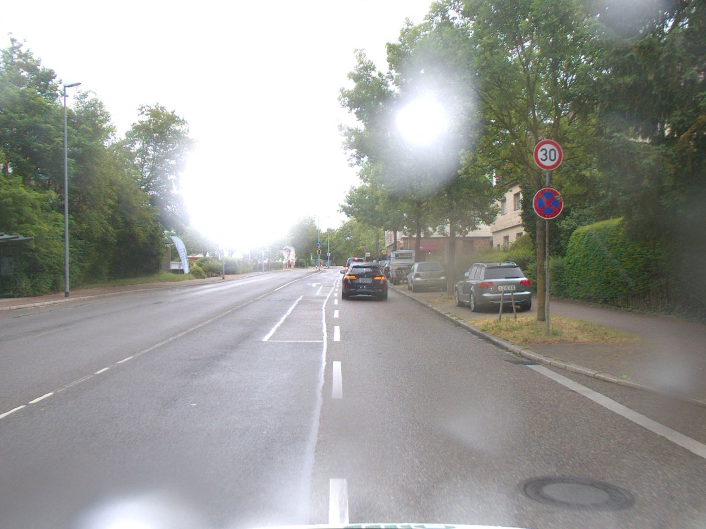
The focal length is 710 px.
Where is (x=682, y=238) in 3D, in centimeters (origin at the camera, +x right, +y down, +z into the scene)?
(626, -47, 1345)

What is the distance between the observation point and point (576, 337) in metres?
13.7

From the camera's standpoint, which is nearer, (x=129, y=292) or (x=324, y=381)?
(x=324, y=381)

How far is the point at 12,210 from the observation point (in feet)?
119

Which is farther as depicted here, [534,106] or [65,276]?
[65,276]

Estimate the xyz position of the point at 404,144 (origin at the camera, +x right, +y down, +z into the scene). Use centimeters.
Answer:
(207, -460, 2854)

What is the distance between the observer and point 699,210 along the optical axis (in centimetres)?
1336

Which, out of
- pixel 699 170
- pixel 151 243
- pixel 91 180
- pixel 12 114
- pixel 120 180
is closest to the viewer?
pixel 699 170

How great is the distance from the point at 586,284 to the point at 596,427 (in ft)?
54.2

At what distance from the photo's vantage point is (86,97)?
137 feet

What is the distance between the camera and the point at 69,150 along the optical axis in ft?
131

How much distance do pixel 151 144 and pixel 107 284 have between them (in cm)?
1159

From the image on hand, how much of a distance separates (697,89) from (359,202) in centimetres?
4181

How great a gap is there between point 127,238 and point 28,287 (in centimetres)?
1706

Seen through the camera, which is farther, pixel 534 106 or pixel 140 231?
pixel 140 231

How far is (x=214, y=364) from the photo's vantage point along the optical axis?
1082cm

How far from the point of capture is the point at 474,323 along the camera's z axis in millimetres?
17401

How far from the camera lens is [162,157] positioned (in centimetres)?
5307

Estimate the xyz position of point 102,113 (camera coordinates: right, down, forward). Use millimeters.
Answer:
(-14781, -8510, 42142)

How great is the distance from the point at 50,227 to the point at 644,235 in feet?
101

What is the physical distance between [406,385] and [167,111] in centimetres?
4660

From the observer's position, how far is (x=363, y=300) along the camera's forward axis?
28225 mm

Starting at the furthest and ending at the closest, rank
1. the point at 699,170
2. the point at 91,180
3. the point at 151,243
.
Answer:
the point at 151,243 > the point at 91,180 > the point at 699,170
